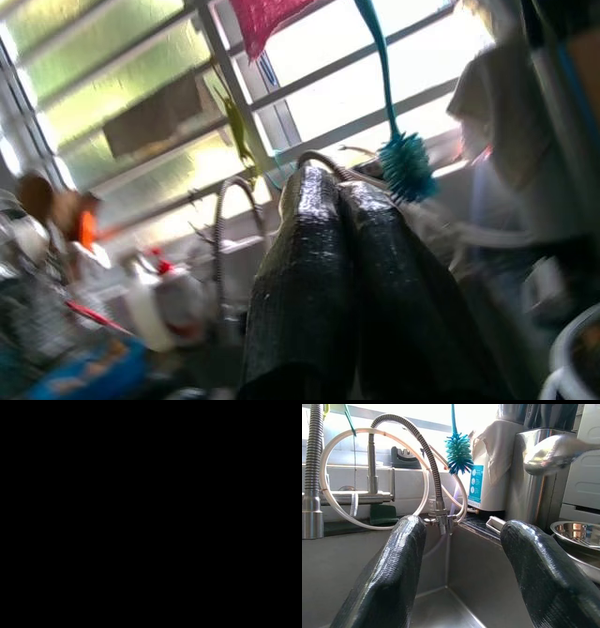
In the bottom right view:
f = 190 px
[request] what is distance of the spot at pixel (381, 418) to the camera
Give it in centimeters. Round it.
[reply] Somewhere near 40 cm.
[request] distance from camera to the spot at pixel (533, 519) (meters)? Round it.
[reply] 0.44 m or so.
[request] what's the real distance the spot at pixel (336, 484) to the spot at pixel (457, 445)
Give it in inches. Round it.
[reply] About 11 in.
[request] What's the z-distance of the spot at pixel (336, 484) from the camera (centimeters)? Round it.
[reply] Depth: 43 cm.
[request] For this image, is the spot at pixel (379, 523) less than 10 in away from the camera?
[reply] no
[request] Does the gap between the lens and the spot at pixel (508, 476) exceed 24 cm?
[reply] yes
